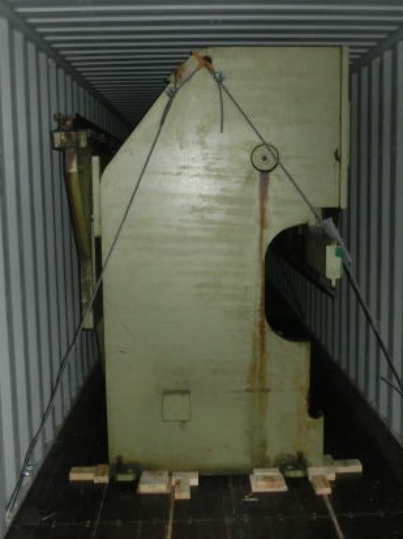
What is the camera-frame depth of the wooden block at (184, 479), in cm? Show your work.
Opposite edges: (172, 479), (198, 479)
True span parallel to the image plane ≈ 15.7 cm
Span in pixels = 198 - 172 = 26 px
Focal length ≈ 580 px
Depth = focal length * true span / span in pixels = 580 * 15.7 / 26 = 350.2 cm
